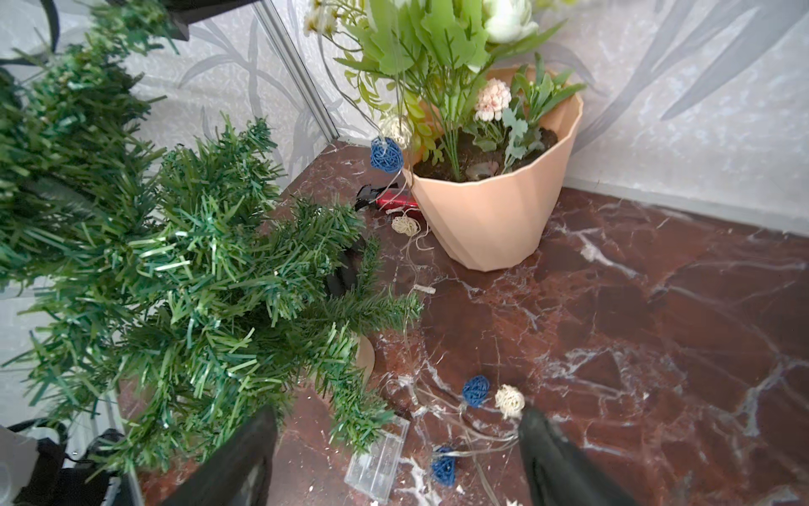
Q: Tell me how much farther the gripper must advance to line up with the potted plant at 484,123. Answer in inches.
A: About 11.8 inches.
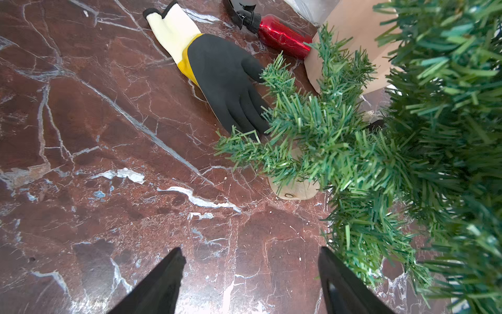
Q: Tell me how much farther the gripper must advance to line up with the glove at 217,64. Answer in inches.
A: About 9.7 inches.
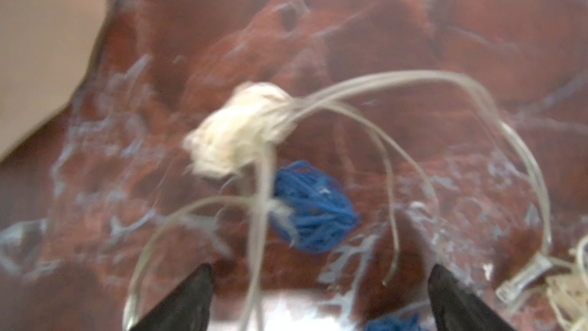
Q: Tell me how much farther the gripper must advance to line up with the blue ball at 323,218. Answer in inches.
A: About 0.4 inches.
